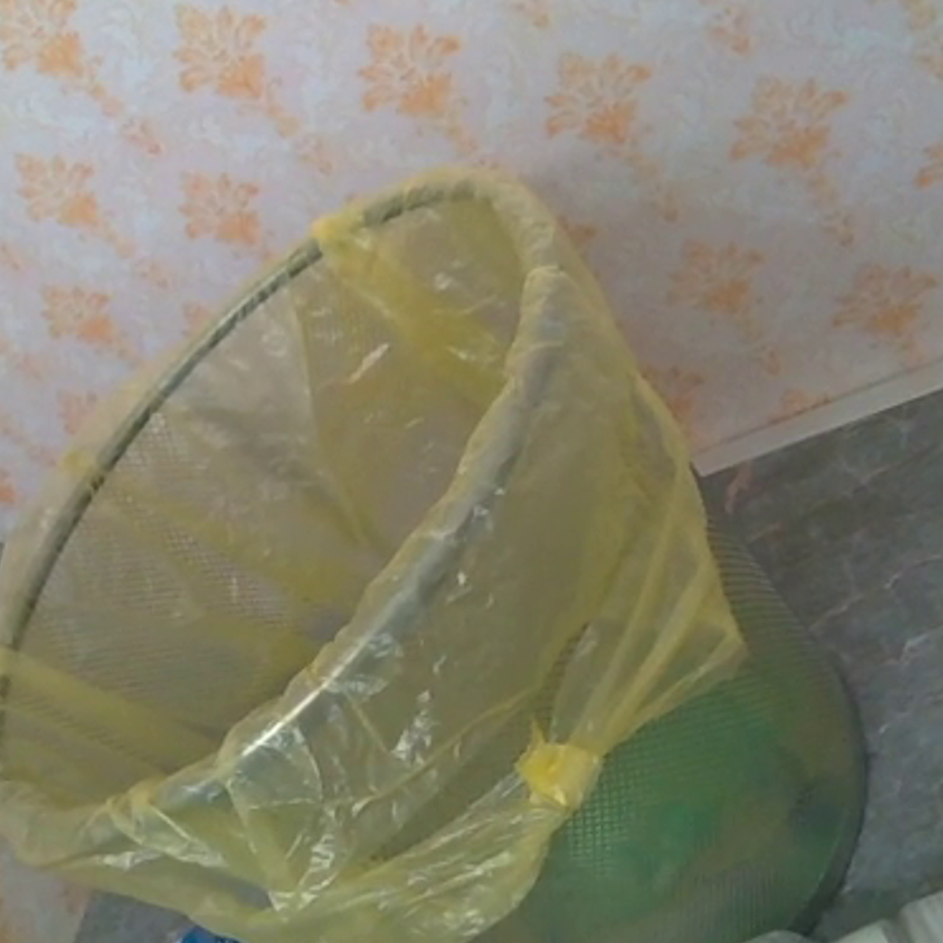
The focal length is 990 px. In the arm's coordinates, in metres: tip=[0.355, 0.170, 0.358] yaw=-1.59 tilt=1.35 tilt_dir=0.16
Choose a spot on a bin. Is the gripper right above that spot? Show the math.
Bin: at (432, 629)
Going straight down, the gripper lands: below the picture
Offset right in the picture ≈ -0.068 m
Offset up in the picture ≈ 0.106 m
Picture right, in the arm's axes = (cos(yaw), sin(yaw)) = (cos(-1.59), sin(-1.59)) = (-0.019, -1.000)
Picture up, in the arm's axes = (-sin(yaw), cos(yaw)) = (1.000, -0.019)
Move = offset right * picture right + offset up * picture up = -0.068 * (-0.019, -1.000) + 0.106 * (1.000, -0.019) = (0.107, 0.066) m
New position = tip + move = (0.355, 0.170) + (0.107, 0.066) = (0.462, 0.236) m
Length of the move = sqrt(0.107^2 + 0.066^2) = 0.126 m
Lined up (within 0.02 m)? 0.126 >= 0.02, so no
